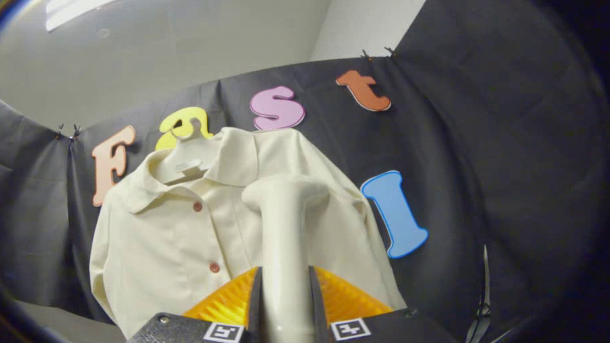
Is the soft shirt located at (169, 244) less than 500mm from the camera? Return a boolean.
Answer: True
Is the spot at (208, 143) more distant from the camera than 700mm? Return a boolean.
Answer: False
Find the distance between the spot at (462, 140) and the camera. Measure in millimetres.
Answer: Around 728mm
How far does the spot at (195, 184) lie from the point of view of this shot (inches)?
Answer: Around 11.1in
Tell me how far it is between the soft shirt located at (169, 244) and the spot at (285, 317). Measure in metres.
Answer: Around 0.230m
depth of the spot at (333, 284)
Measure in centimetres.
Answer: Around 11.6cm
